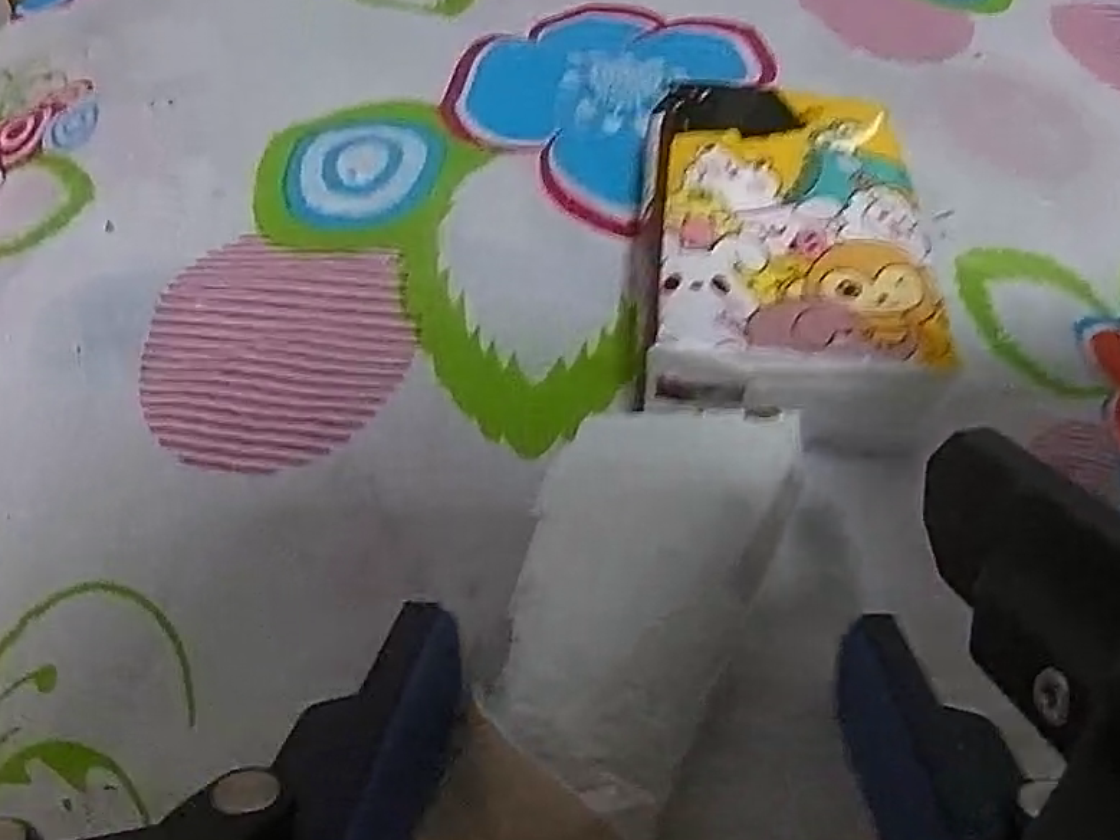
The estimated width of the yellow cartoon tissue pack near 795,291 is 1.9 inches.
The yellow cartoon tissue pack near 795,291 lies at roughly 5.5 inches from the camera.
